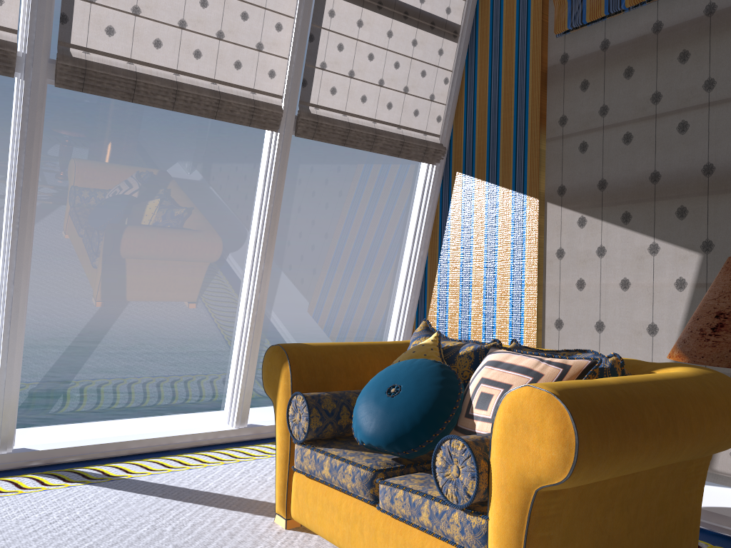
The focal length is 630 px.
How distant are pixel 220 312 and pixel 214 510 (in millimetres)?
24532

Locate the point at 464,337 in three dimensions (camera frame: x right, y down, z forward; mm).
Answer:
(660, 442, 4901)

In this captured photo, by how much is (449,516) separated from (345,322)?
2771 cm

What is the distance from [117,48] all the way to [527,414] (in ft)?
10.2

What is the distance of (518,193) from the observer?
453cm

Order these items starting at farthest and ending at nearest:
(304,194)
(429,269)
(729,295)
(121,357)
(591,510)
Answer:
(304,194) > (121,357) > (429,269) > (591,510) > (729,295)

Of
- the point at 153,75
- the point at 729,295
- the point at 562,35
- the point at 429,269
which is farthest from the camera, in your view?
the point at 429,269

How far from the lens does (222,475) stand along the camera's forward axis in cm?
366

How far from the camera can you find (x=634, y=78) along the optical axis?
153 inches

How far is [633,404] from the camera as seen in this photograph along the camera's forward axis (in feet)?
5.88

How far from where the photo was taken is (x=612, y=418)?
170cm

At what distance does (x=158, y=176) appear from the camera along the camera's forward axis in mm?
25627

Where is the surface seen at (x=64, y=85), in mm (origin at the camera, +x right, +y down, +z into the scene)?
(-1707, -1061, 3435)

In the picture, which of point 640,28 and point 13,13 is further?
point 640,28

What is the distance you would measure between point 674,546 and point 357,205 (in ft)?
91.7

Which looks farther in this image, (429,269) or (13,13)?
(429,269)

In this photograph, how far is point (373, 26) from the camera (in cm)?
448

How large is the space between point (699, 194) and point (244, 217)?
2508 cm

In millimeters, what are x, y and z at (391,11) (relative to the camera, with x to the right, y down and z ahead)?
(88, -1929, 4540)

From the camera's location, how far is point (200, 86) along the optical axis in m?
3.86

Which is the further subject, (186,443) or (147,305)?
(147,305)

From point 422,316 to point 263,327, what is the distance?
916 inches

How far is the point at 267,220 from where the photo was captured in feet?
14.2
